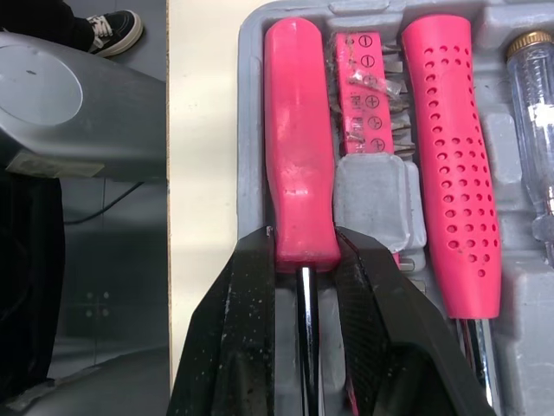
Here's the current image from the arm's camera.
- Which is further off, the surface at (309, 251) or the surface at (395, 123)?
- The surface at (395, 123).
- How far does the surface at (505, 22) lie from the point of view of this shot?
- 11.1 cm.
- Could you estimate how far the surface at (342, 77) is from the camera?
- 11.4 cm.
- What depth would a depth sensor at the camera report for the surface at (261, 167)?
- 10.7 cm.
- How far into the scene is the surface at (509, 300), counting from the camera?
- 10.0 cm.
